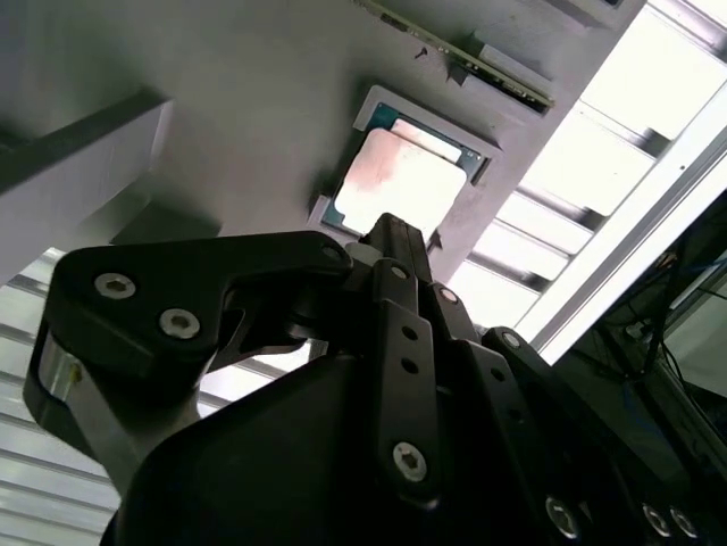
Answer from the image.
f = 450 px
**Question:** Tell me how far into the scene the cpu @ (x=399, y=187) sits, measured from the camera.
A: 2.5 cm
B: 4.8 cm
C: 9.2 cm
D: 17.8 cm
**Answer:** D

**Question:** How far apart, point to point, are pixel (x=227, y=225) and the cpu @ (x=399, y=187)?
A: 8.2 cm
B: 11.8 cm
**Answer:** A

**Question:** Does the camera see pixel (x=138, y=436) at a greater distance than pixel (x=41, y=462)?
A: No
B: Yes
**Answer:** A

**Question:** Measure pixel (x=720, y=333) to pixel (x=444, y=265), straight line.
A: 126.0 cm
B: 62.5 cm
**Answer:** A

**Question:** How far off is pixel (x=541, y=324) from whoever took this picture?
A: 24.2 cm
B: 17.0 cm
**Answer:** A

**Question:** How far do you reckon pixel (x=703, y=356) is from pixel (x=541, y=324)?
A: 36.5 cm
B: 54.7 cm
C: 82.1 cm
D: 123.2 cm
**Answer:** D

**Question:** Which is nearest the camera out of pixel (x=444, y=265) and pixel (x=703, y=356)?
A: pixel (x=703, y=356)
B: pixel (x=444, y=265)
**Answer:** B

